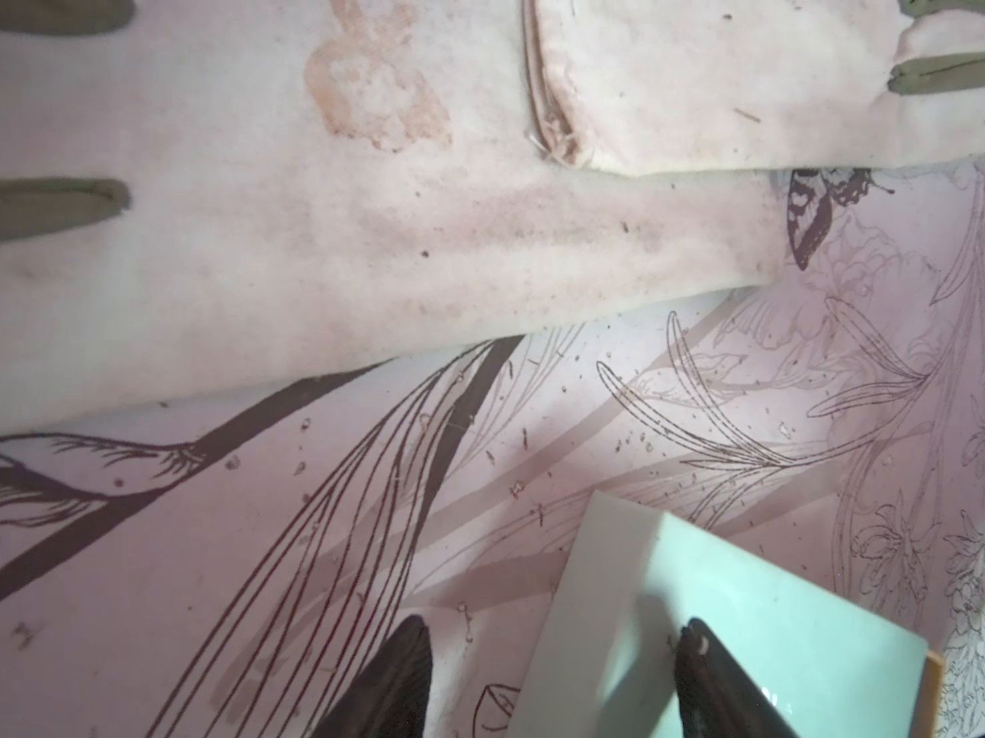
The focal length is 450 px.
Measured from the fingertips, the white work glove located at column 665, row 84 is 14.3 centimetres away.
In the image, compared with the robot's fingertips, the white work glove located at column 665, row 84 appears higher.
